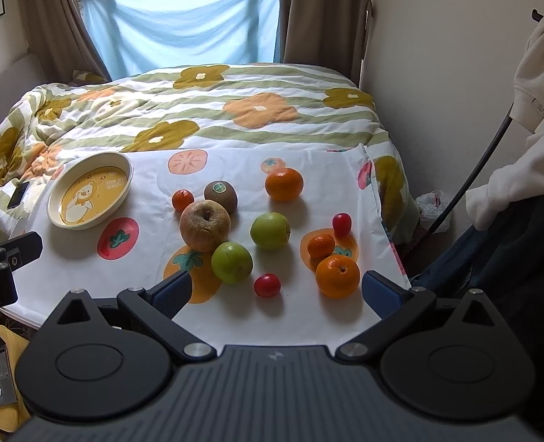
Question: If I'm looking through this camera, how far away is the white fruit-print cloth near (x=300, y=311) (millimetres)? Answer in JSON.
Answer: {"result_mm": 330}

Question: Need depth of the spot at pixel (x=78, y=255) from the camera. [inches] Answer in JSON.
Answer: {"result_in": 14.2}

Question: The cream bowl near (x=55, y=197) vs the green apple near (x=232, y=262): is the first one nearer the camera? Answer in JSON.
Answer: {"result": false}

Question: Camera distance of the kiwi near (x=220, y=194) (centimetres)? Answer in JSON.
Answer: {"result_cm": 40.5}

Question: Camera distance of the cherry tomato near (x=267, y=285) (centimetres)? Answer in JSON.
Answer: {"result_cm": 32.7}

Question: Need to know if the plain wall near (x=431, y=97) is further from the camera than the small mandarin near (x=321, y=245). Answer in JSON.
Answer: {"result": true}

